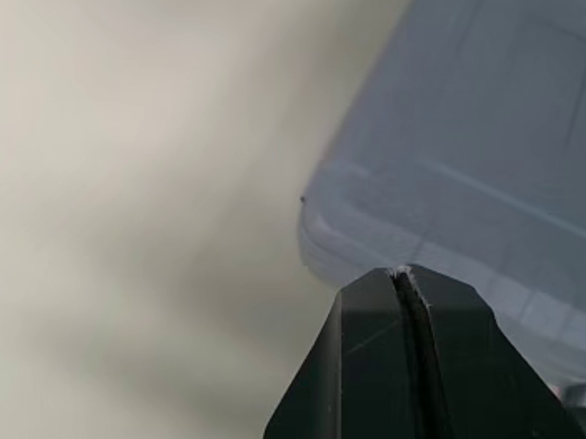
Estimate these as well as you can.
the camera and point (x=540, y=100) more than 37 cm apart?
nope
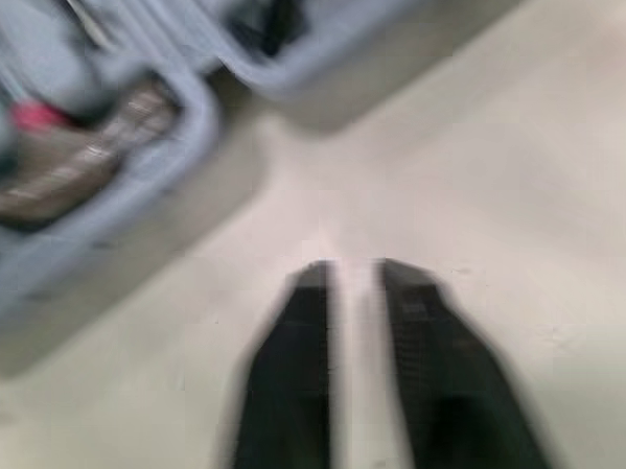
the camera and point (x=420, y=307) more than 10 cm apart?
nope
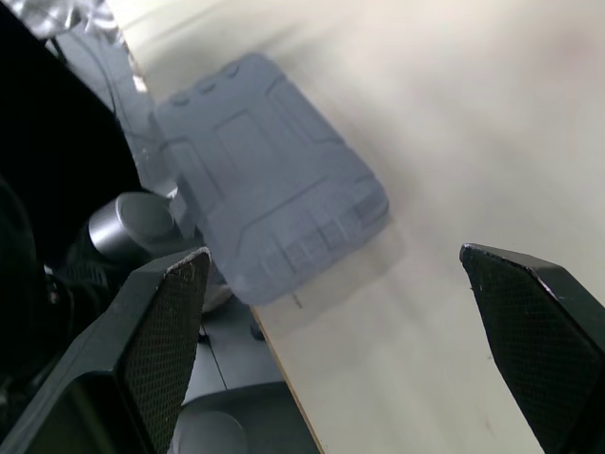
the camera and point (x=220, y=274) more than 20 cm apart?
yep
